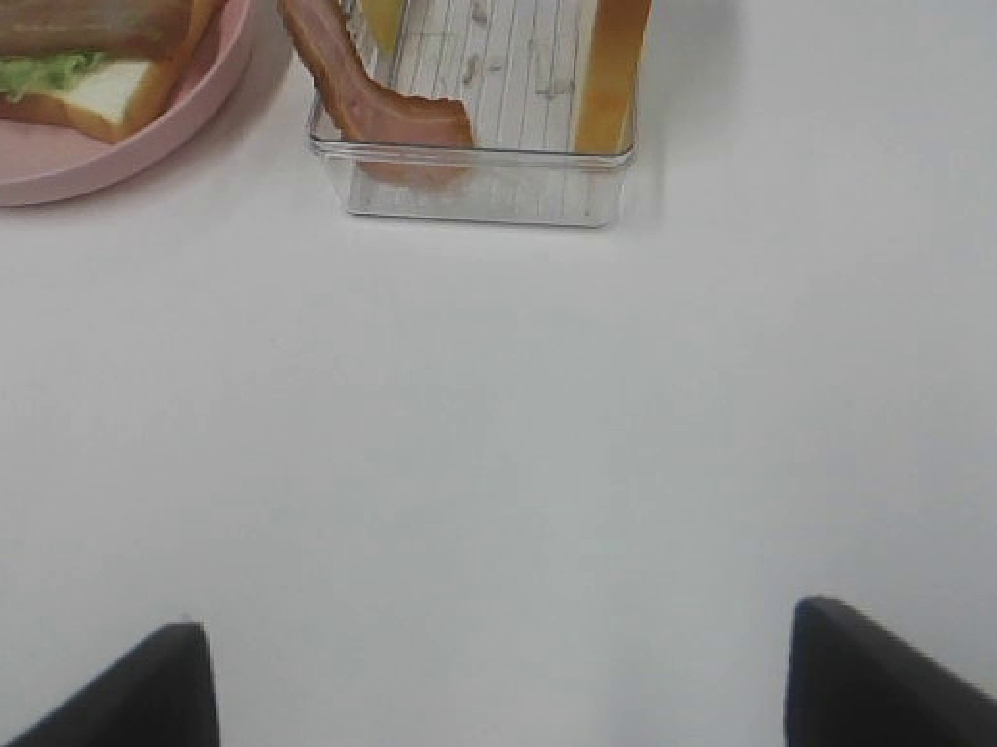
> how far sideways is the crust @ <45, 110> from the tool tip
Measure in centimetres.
Approximately 19.3 centimetres left.
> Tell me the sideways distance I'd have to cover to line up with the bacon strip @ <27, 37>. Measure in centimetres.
Looks like 20.1 centimetres left.
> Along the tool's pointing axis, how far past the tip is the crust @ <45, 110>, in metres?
Roughly 0.366 metres ahead of the tips.
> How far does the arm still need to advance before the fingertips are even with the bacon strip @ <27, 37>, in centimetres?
Roughly 37.8 centimetres.
